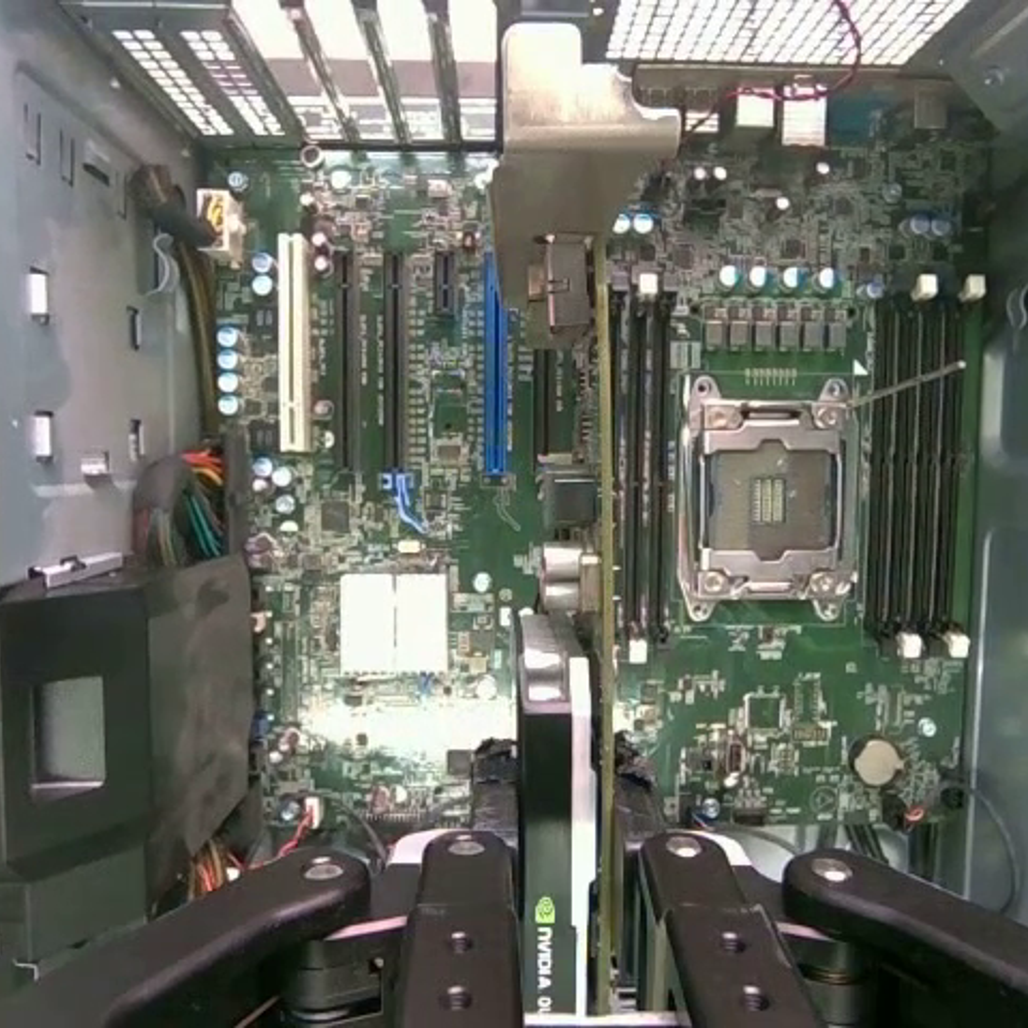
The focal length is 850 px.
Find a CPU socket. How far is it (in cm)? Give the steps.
Location: (765, 482)
Edges: (767, 399), (767, 598)
Apparent span = 598 - 399 = 199 px
True span ≈ 8.4 cm
Depth = focal length * true span / apparent span = 850 * 8.4 / 199 = 35.9 cm
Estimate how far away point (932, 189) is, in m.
0.350
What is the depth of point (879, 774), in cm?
36.4
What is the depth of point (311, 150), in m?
0.342
